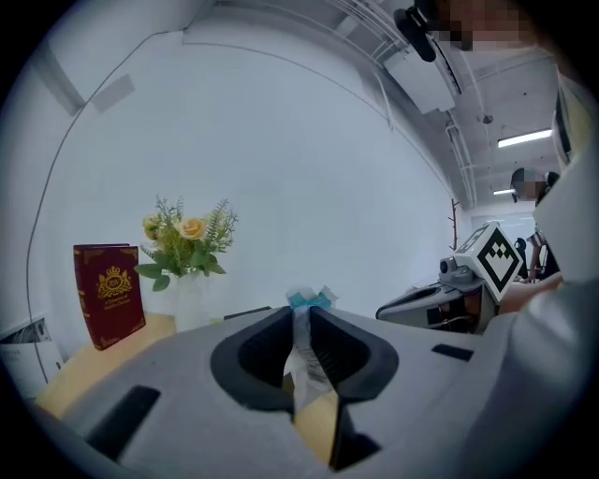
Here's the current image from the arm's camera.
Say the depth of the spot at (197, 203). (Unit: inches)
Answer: 14.7 in.
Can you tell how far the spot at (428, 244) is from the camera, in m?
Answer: 1.075 m.
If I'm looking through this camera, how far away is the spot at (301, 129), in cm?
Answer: 53.4 cm.
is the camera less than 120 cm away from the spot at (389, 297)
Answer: Yes.
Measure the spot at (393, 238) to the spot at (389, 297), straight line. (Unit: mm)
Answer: 375 mm.
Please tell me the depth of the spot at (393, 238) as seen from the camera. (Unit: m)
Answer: 0.778 m.
